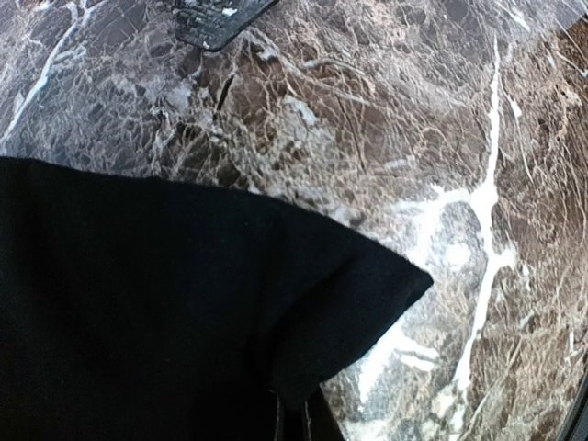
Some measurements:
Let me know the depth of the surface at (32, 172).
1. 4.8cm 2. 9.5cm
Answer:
2
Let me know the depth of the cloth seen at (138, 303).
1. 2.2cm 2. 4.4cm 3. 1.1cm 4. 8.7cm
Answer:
4
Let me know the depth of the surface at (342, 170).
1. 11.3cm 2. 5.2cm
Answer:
1
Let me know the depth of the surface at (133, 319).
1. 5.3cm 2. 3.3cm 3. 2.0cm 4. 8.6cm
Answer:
4
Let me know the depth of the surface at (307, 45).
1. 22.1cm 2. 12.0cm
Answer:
2
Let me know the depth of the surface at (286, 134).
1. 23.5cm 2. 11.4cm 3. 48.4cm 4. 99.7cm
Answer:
2
